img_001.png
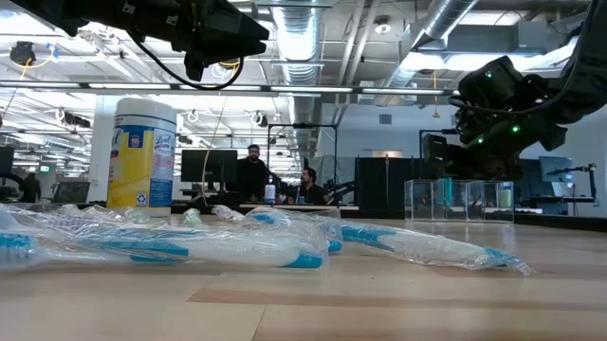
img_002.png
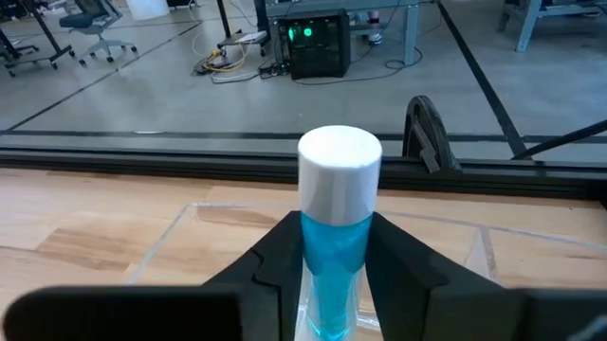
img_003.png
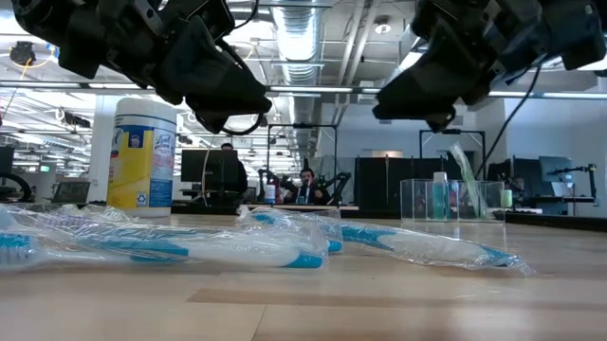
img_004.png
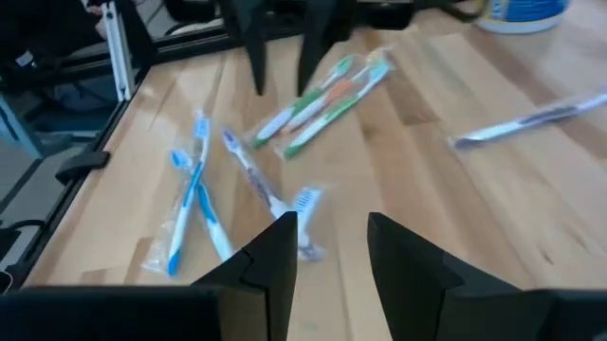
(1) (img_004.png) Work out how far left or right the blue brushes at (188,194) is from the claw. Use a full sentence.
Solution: In the left-right direction, the blue brushes at (188,194) is displaced from the claw by 118 mm left.
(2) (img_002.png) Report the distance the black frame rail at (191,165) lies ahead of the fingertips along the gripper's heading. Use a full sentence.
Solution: Only counting the approach direction, the black frame rail at (191,165) is forward of the fingertip plane by 176 mm.
